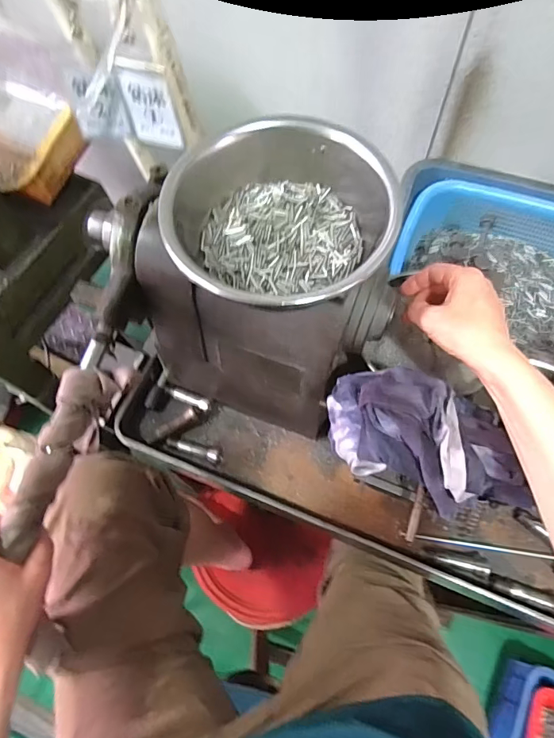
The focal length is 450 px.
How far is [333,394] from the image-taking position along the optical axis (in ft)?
1.41

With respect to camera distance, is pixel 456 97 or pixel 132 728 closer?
pixel 132 728

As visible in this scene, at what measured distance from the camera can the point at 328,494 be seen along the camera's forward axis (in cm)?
58.6

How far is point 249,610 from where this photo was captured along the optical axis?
838 mm

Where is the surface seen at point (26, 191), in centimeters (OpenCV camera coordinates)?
(-40.1, -28.4, 71.6)

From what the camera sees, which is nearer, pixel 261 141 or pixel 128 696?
pixel 128 696

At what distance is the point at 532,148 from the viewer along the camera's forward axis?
26.22 inches

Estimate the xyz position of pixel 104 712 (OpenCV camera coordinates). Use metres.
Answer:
(-0.146, 0.290, 0.378)

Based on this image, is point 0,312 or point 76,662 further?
point 0,312

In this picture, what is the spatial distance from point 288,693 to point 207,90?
0.88 meters

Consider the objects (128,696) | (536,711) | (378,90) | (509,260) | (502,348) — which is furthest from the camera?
(536,711)

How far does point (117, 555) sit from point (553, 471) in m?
0.39

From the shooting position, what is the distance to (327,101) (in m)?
0.77

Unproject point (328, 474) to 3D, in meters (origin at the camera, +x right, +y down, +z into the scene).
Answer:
(0.068, 0.141, 0.597)

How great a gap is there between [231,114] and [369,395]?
2.224 ft

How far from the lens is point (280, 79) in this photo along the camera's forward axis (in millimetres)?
752

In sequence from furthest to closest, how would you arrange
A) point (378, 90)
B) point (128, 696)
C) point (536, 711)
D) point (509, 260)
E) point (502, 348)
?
point (536, 711), point (378, 90), point (509, 260), point (128, 696), point (502, 348)

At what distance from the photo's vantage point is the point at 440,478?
365 mm

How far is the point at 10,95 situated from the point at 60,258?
36.3 cm

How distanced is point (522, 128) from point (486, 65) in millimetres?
106

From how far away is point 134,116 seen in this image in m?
0.54

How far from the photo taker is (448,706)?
40.9 cm

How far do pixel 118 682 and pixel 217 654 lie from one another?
75.6cm
